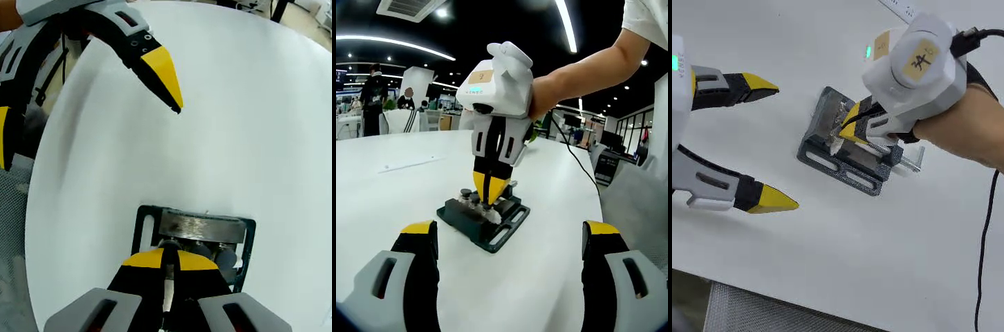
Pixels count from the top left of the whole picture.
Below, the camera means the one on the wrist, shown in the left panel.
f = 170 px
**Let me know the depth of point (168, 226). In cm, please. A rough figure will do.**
about 14 centimetres

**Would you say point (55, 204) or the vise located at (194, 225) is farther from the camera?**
point (55, 204)

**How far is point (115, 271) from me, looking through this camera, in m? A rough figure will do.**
about 0.18 metres

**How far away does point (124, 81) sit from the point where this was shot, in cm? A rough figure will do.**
about 24 centimetres

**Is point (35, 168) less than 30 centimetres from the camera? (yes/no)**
yes

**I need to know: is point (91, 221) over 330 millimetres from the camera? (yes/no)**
no

